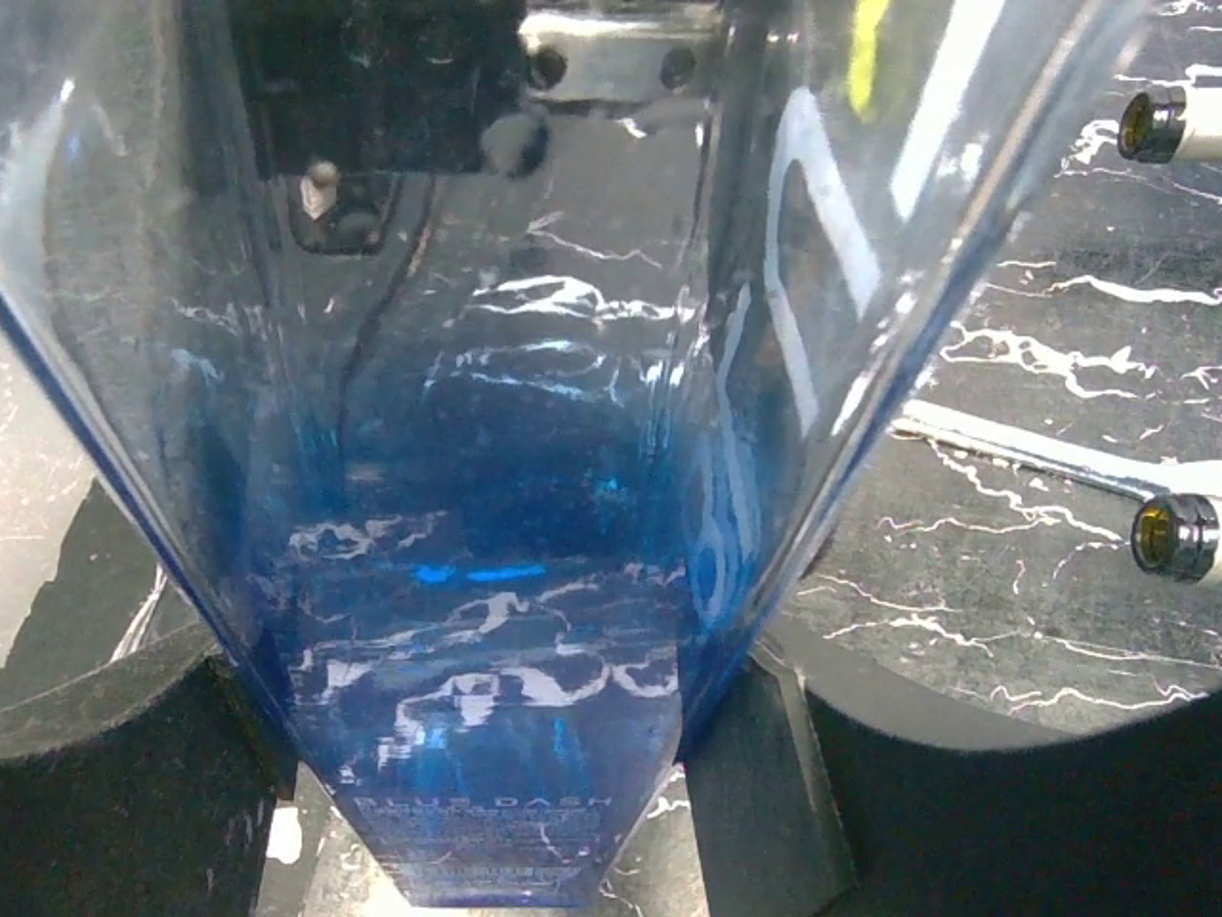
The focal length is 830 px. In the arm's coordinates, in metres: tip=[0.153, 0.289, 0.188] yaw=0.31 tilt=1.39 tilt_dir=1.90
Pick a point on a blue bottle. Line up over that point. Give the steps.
Blue bottle: at (472, 285)
Spot straight below the gripper: (550, 751)
Offset right in the image ≈ 0.009 m (measured parallel to the ground, though from here the point appears left of the landing spot)
Offset up in the image ≈ -0.012 m (measured parallel to the ground, though from here the point appears above the landing spot)
Image right, in the arm's axes = (cos(yaw), sin(yaw)) = (cos(0.31), sin(0.31)) = (0.952, 0.305)
Image up, in the arm's axes = (-sin(yaw), cos(yaw)) = (-0.305, 0.952)
Move = offset right × image right + offset up × image up = 0.009 × (0.952, 0.305) + (-0.012) × (-0.305, 0.952) = (0.012, -0.009) m
Goal = tip + move = (0.153, 0.289) + (0.012, -0.009) = (0.165, 0.280) m
Distance to move = √(0.012² + (-0.009)²) = 0.015 m
Lined up already (within 0.02 m)? 0.015 < 0.02, so yes
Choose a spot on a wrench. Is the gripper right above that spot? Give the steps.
Wrench: at (1125, 472)
Spot straight below the gripper: (550, 751)
Offset right in the image ≈ 0.225 m
Offset up in the image ≈ 0.092 m
Image right, in the arm's axes = (cos(yaw), sin(yaw)) = (cos(0.31), sin(0.31)) = (0.952, 0.305)
Image up, in the arm's axes = (-sin(yaw), cos(yaw)) = (-0.305, 0.952)
Move = offset right × image right + offset up × image up = 0.225 × (0.952, 0.305) + 0.092 × (-0.305, 0.952) = (0.186, 0.156) m
Goal = tip + move = (0.153, 0.289) + (0.186, 0.156) = (0.339, 0.445) m
Distance to move = √(0.186² + 0.156²) = 0.243 m
Lined up (within 0.02 m)? 0.243 ≥ 0.02, so no
